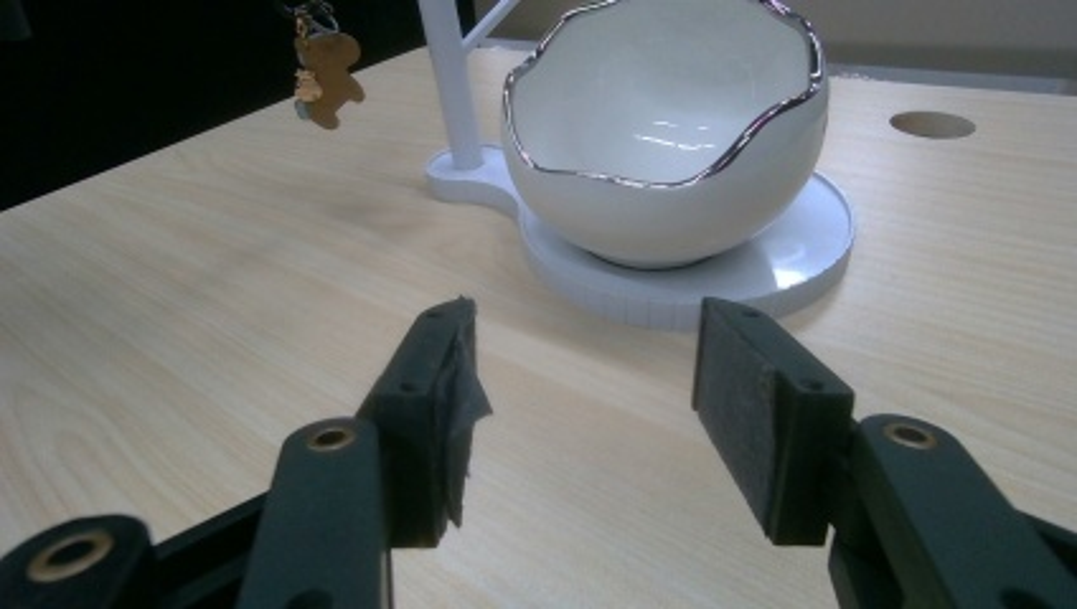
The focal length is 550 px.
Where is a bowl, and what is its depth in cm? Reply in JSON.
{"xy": [666, 92], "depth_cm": 27.8}
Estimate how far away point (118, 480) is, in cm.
20.3
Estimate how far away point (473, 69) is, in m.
0.575
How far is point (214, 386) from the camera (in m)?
0.238
